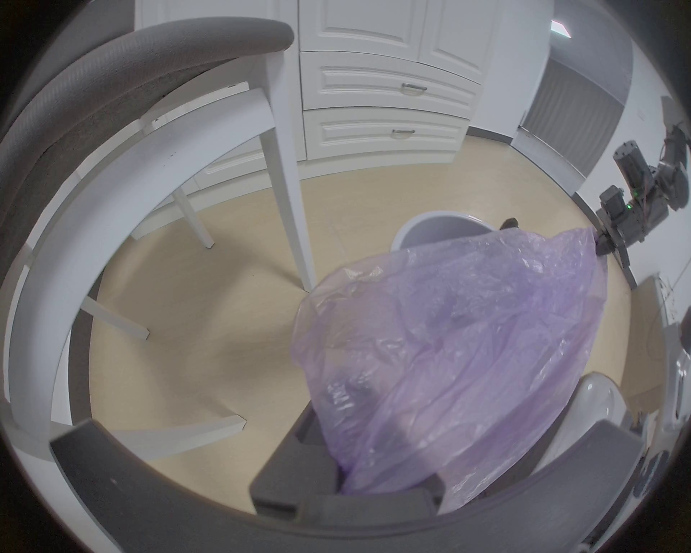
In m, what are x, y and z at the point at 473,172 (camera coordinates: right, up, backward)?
(0.709, 0.585, -0.823)

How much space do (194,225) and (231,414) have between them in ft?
1.551

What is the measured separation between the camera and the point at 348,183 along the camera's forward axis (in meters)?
0.675

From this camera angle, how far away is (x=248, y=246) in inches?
19.74

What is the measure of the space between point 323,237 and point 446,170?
76.4 cm

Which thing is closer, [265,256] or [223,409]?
[223,409]

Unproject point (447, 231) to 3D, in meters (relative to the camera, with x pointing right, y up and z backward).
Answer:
(0.157, 0.071, -0.262)

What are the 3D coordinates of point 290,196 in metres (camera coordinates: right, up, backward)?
(-0.066, 0.097, -0.207)

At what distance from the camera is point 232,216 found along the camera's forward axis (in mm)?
566

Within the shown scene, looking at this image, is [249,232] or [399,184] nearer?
[249,232]

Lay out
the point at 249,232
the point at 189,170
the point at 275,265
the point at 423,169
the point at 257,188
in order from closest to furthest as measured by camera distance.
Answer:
the point at 189,170, the point at 275,265, the point at 249,232, the point at 257,188, the point at 423,169

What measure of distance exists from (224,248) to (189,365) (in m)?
0.335

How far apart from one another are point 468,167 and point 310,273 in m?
1.102

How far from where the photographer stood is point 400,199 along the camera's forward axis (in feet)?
2.074

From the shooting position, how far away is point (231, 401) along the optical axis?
0.987 feet

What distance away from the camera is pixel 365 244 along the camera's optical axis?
515 millimetres

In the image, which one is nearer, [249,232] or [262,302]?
[262,302]

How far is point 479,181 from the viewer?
777mm

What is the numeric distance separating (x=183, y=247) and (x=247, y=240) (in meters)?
0.245

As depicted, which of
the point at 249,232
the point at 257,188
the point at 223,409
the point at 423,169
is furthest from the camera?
the point at 423,169

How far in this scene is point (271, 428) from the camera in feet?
0.926

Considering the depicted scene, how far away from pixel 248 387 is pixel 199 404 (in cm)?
13.1

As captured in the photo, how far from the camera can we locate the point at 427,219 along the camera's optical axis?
235 millimetres
